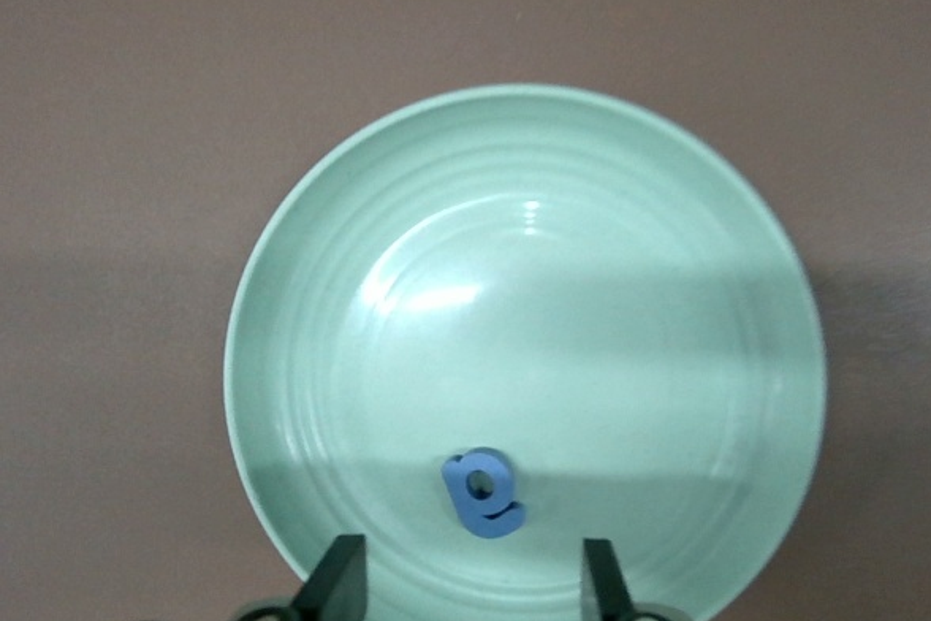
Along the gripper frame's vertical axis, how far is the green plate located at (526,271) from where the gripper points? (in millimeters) 86 up
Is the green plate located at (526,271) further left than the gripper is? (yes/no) No.
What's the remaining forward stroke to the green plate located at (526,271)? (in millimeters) 63
